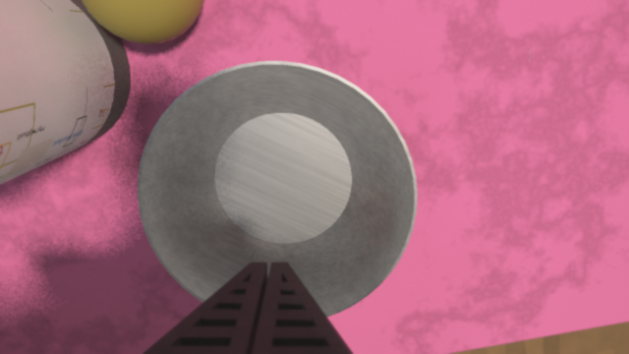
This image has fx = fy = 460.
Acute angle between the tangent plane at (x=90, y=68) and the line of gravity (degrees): 0
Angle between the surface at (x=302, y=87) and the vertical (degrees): 38
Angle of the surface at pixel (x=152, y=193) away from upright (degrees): 28
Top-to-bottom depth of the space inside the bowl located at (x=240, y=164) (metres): 0.027
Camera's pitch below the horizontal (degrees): 73
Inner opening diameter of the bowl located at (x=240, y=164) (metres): 0.094
